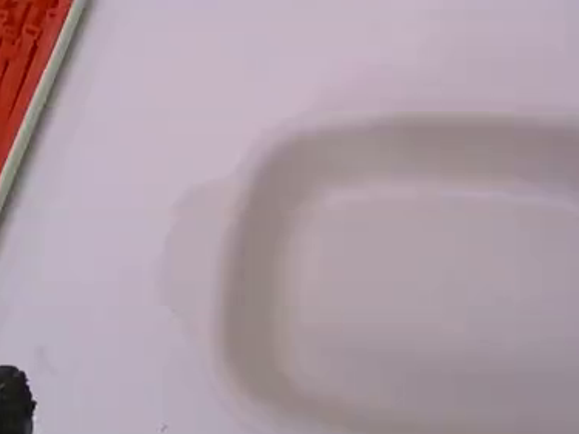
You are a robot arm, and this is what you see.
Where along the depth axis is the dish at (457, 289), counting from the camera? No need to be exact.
10 inches
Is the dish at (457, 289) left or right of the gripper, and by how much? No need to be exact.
right: 2 inches
